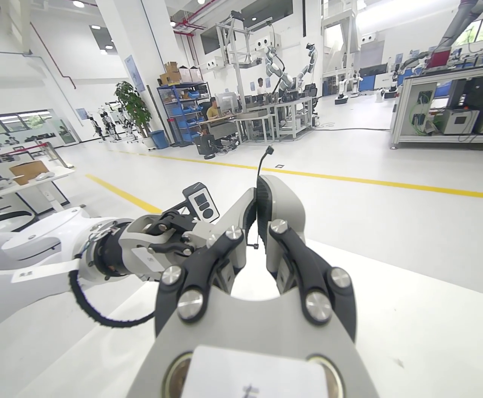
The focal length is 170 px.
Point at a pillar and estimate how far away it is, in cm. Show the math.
Position in the image: (141, 32)
Endpoints: (127, 73), (180, 52)
Size in the image = √((180 - 127)² + (73 - 52)²) = 57 px
Real size ≈ 145.8 cm
Distance = focal length × real size / size in the image = 170 × 145.8 / 57 = 434.8 cm
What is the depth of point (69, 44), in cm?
482.9
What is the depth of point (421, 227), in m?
1.276
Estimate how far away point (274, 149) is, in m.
3.486
